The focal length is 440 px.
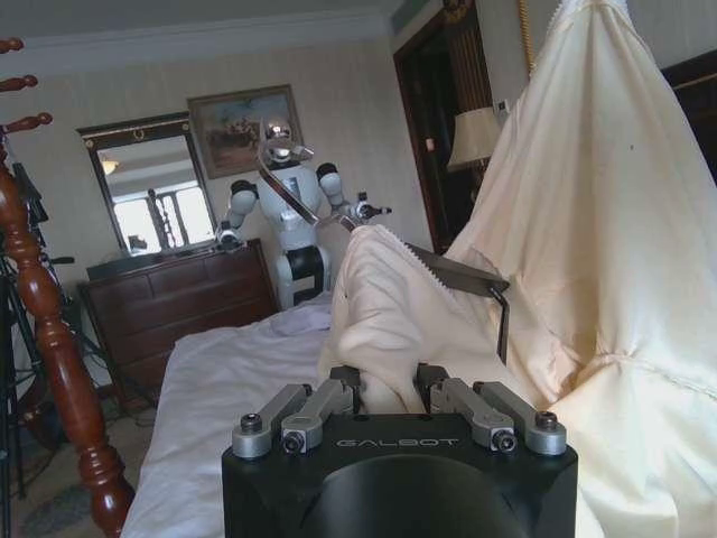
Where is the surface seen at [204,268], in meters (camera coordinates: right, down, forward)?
(-1.061, -0.047, 2.991)

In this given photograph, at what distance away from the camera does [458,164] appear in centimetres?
266.4

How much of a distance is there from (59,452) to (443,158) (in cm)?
346.3

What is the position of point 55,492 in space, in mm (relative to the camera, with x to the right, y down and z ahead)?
(-1423, 1011, 2041)

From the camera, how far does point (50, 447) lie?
8.331ft

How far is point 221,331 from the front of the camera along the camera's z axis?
5.259 feet

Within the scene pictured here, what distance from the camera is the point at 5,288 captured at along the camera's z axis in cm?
163.2

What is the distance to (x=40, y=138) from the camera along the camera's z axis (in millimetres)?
2987

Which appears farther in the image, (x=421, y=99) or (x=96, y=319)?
(x=421, y=99)

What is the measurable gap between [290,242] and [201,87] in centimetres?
196.3

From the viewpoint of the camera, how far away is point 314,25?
11.685ft

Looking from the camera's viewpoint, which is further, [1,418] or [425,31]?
[425,31]

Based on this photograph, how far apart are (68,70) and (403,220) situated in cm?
273.8

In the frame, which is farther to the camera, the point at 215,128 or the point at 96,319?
the point at 215,128

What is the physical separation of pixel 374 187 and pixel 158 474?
3.365 metres

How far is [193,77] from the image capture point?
3289mm

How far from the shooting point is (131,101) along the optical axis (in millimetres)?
3161

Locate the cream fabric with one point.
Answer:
[594,223]
